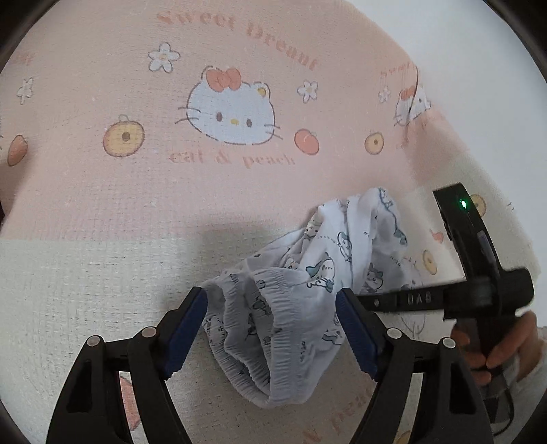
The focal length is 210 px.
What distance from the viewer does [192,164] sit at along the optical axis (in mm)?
288

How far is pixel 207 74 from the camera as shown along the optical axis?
0.284 metres

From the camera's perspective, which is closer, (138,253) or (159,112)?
(138,253)

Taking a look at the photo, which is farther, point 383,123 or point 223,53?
point 383,123

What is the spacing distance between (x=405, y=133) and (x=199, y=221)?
0.629m

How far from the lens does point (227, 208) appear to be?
0.269m

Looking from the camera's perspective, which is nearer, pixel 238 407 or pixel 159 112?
pixel 238 407

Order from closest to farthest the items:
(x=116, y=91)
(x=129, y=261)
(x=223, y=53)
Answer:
(x=129, y=261), (x=116, y=91), (x=223, y=53)

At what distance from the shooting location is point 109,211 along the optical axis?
196 millimetres

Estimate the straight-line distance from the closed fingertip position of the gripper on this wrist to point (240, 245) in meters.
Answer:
0.117

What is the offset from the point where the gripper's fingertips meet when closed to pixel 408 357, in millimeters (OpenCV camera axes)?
(50, 12, -78)

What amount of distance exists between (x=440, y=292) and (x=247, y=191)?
0.890 feet

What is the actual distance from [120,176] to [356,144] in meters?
0.539

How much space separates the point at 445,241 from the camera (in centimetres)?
41.7

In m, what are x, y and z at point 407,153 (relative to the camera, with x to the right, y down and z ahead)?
(0.418, -0.231, 0.509)

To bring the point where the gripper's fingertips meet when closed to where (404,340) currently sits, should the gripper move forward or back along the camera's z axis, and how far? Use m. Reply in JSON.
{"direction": "back", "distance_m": 0.068}

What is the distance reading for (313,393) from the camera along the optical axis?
15.4 cm

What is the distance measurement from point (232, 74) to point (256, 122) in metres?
0.112

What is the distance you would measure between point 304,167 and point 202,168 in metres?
0.200

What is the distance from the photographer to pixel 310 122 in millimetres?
442

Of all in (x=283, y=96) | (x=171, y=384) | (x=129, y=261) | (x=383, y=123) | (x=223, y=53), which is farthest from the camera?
(x=383, y=123)

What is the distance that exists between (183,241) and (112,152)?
0.625 feet

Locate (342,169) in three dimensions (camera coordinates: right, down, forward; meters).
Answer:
(0.167, -0.140, 0.458)

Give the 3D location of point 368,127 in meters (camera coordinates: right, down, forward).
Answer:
(0.276, -0.286, 0.493)

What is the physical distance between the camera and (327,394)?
6.11 inches

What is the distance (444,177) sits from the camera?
41.5 cm

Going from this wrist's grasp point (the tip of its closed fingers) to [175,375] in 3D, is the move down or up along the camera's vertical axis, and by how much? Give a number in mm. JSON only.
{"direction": "down", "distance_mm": 89}
